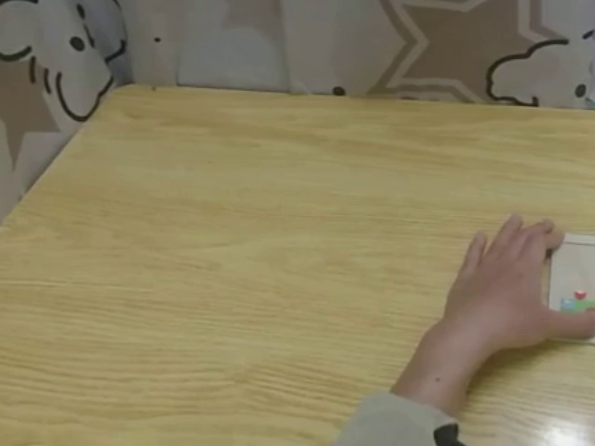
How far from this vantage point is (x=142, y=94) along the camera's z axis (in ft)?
2.597

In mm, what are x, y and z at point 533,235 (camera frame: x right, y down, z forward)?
(187, 13, 525)

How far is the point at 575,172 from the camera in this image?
0.607 meters

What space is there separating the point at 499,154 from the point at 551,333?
9.35 inches

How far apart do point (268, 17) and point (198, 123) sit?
14.4 cm

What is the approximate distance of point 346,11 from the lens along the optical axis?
640mm

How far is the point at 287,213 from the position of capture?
63.4 centimetres

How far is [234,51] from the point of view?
29.27 inches

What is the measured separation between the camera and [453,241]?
57.2 centimetres

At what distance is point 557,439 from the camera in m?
0.449

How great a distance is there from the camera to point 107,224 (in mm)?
663

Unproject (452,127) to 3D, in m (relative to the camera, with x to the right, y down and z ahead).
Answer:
(0.155, -0.108, 0.677)

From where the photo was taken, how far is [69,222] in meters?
0.674

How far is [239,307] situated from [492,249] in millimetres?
207

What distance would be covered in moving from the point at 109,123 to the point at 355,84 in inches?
10.17

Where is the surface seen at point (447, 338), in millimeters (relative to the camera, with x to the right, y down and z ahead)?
(97, 84, 444)
